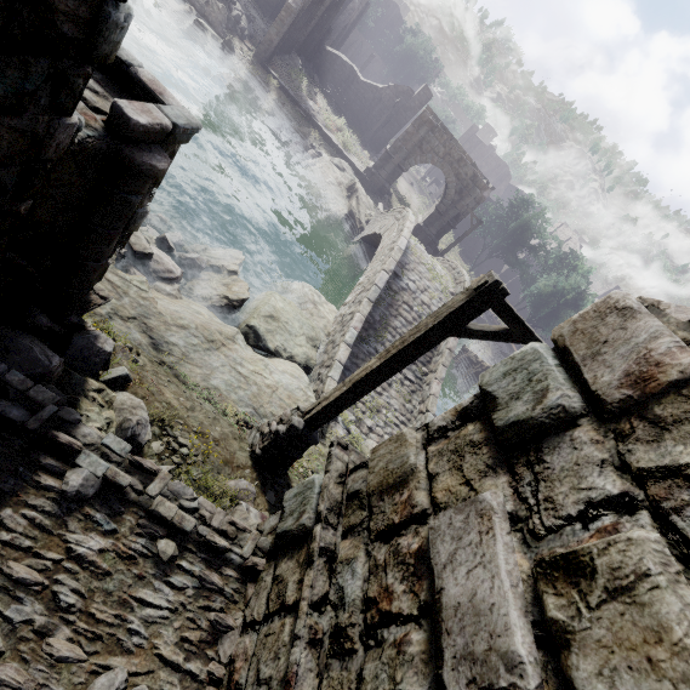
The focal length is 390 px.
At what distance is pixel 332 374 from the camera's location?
10449 millimetres

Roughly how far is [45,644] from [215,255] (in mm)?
10210

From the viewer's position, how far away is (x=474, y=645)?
6.11 feet

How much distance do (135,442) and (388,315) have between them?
1043 cm

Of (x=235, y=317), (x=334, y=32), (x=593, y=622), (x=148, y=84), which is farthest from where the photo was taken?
(x=334, y=32)

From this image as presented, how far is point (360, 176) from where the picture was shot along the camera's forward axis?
2822 cm

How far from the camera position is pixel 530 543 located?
204cm

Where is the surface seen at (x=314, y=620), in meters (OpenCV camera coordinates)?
(-0.21, 1.89, 2.65)

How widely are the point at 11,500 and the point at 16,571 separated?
20.2 inches

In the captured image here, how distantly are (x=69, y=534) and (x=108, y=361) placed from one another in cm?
281

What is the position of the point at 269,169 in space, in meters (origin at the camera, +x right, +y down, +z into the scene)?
(-4.22, -9.89, 21.87)

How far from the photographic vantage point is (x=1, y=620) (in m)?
2.56

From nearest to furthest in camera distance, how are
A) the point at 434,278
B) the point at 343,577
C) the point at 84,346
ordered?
the point at 343,577 → the point at 84,346 → the point at 434,278

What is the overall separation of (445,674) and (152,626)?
8.07 feet

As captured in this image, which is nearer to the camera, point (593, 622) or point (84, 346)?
point (593, 622)

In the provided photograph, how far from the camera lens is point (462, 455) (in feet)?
9.23

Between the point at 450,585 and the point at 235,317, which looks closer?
the point at 450,585

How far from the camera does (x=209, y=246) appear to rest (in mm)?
11775

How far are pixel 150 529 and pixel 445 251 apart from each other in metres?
28.5

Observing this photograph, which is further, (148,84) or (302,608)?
(148,84)

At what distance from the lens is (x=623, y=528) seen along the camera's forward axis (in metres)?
1.77

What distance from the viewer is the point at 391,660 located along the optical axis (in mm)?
2207

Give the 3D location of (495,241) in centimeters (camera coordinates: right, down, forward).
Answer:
(1372, -939, 3544)
